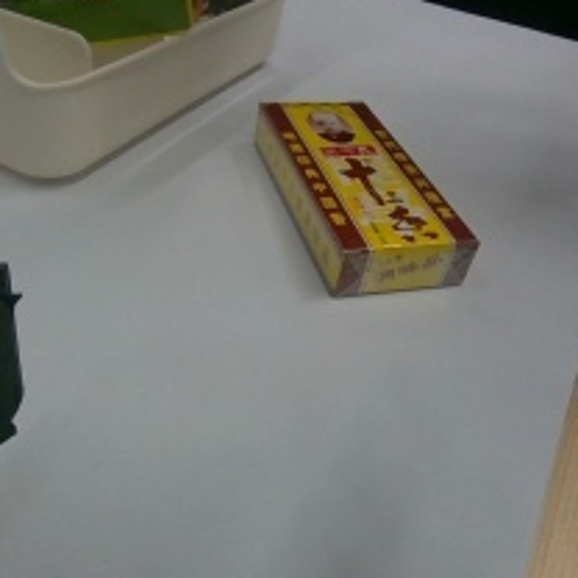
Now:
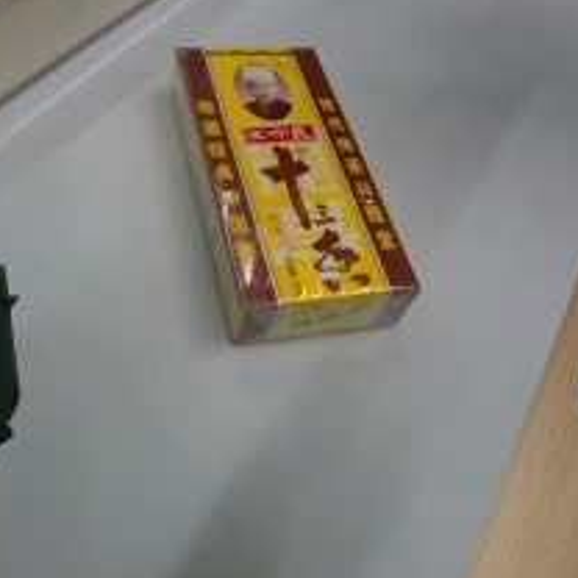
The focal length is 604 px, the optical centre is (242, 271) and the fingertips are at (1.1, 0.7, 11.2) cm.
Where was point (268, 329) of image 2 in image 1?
[361, 277]
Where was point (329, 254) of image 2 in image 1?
[402, 220]
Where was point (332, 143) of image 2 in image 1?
[390, 156]
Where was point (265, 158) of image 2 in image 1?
[340, 164]
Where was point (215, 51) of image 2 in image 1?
[289, 103]
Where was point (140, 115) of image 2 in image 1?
[232, 156]
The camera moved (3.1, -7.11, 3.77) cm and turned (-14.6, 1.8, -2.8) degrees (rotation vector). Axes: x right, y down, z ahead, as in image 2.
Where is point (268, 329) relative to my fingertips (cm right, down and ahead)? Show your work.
Same point in image 1: (361, 277)
Lens distortion: small
Without the rotation = (361, 277) rotated by (14.6, -1.8, 2.8) degrees = (348, 126)
Disparity in y = 126 - 329 = -203 px
Pixels from centre = 126 - 271 = -145 px
Depth = (focal length × move down - pixels from centre × move ahead) / disparity = (604 × (-7.11) - (-145) × 3.77) / (-203) = (-4294.44 - (-546.65)) / (-203) = -3747.79 / (-203) = 18.5 cm
Right of the camera = (x - centre x) × depth / focal length = (268 - 242) × 18.5 / 604 = 0.8 cm
Down from the camera = (y - centre y) × depth / focal length = (329 - 271) × 18.5 / 604 = 1.8 cm
Offset = (right, down, depth) - fingertips = (0.8, 1.8, 18.5) - (1.1, 0.7, 11.2) = (-0.3, 1.1, 7.3) cm
Between the fingers? no
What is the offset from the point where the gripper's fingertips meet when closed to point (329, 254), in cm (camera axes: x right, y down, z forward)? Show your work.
Same point in image 1: (402, 220)
Lens distortion: small
Without the rotation = (402, 220) rotated by (14.6, -1.8, 2.8) degrees = (396, 67)
Disparity in y = 67 - 254 = -187 px
Pixels from centre = 67 - 271 = -204 px
Depth = (focal length × move down - pixels from centre × move ahead) / disparity = (604 × (-7.11) - (-204) × 3.77) / (-187) = (-4294.44 - (-769.08)) / (-187) = -3525.36 / (-187) = 18.9 cm
Right of the camera = (x - centre x) × depth / focal length = (329 - 242) × 18.9 / 604 = 2.7 cm
Down from the camera = (y - centre y) × depth / focal length = (254 - 271) × 18.9 / 604 = -0.5 cm
Offset = (right, down, depth) - fingertips = (2.7, -0.5, 18.9) - (1.1, 0.7, 11.2) = (1.6, -1.2, 7.7) cm
Between the fingers? no
